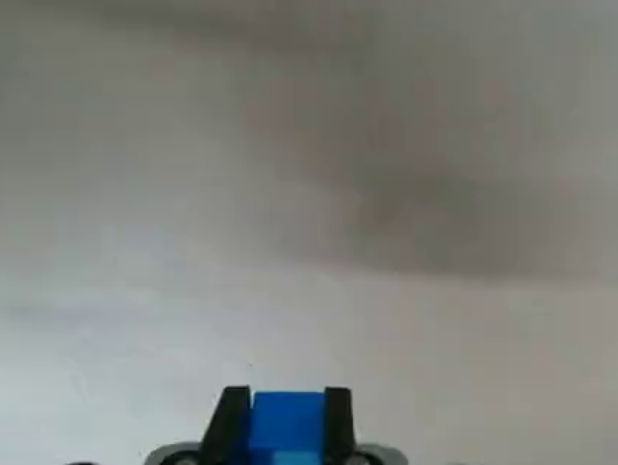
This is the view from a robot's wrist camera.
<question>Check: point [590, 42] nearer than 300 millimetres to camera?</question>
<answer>Yes.</answer>
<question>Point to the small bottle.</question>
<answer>No small bottle in this image.</answer>
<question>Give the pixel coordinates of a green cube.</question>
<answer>Not visible.</answer>
